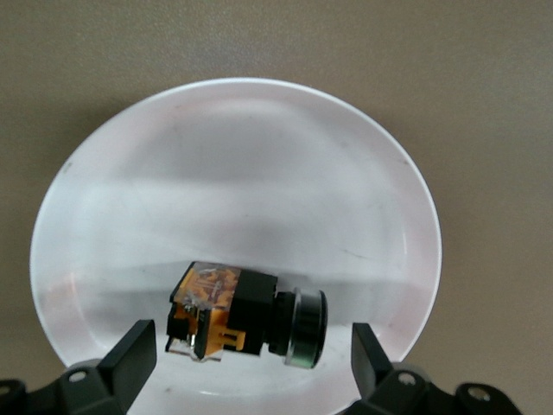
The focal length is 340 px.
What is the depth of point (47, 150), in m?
0.141
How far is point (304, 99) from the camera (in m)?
0.135
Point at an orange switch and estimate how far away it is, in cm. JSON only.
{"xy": [246, 316], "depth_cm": 13.7}
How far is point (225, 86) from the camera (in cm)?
12.6
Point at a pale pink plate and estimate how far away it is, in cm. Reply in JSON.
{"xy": [233, 173], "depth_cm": 15.3}
